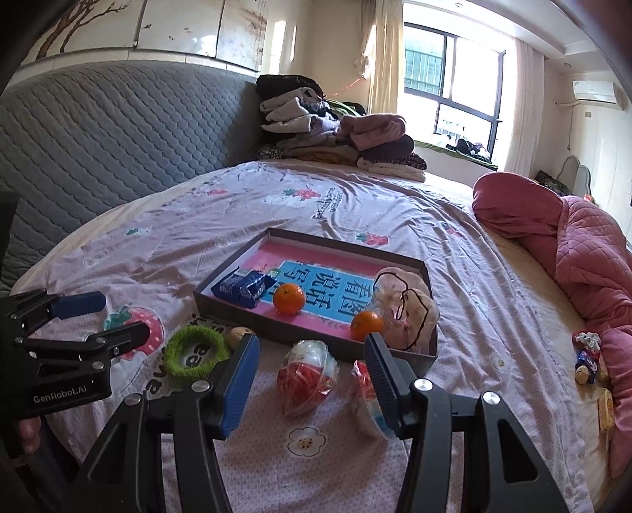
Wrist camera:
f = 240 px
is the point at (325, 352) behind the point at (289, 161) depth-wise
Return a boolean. False
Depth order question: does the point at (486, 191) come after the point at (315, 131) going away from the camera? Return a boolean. False
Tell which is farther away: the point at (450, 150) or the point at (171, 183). Farther: the point at (450, 150)
